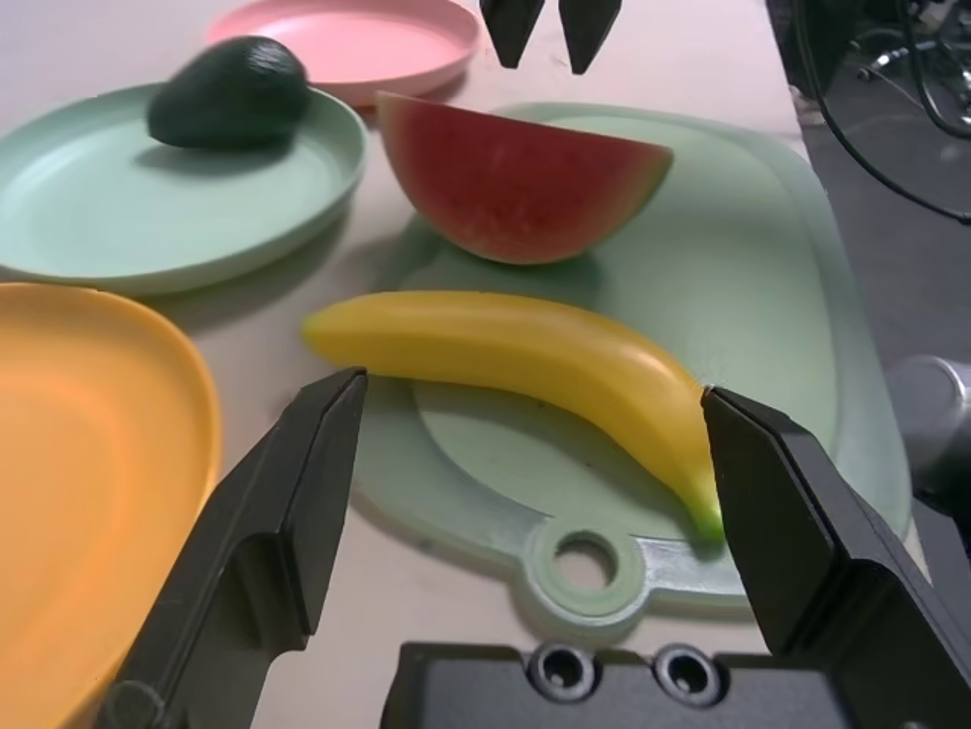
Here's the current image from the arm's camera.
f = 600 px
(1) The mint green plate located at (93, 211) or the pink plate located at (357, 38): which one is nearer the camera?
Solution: The mint green plate.
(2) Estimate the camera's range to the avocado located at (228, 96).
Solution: About 0.324 metres.
